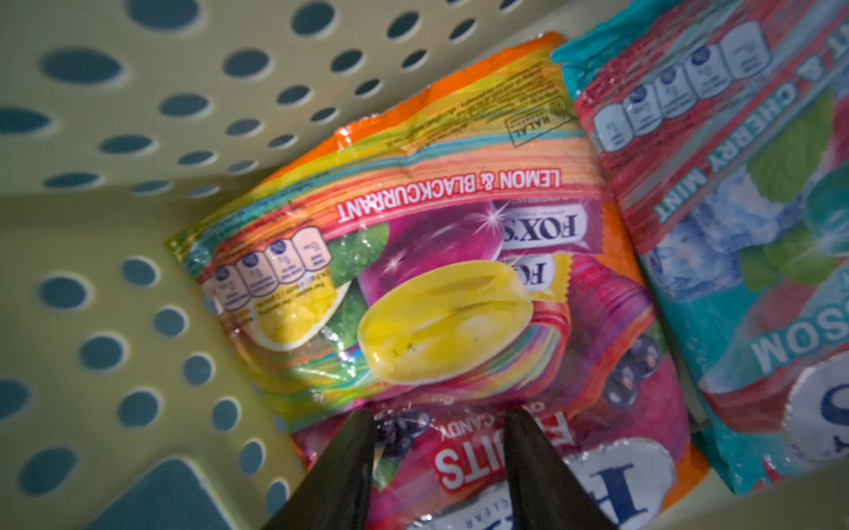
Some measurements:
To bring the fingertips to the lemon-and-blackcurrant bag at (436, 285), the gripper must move 0.000 m to the right, 0.040 m up and 0.017 m forward.
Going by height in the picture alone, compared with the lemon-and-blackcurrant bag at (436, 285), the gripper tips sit lower.
